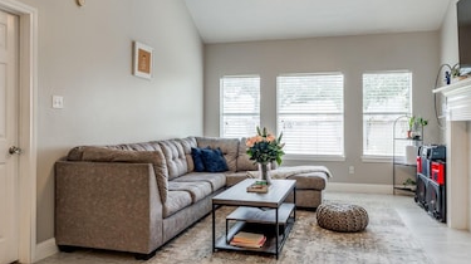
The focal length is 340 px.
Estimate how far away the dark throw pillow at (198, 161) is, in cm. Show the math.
Edge pixels: (195, 147), (200, 172)
Actual span ≈ 37.9 cm
Apparent span = √((200 - 195)² + (172 - 147)²) = 25 px
Depth = focal length · actual span / apparent span = 340 · 37.9 / 25 = 515.4 cm
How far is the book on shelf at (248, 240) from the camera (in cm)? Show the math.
Edge pixels: (231, 238), (265, 242)
Actual span ≈ 30.1 cm
Apparent span = √((265 - 231)² + (242 - 238)²) = 34 px
Depth = focal length · actual span / apparent span = 340 · 30.1 / 34 = 301.0 cm
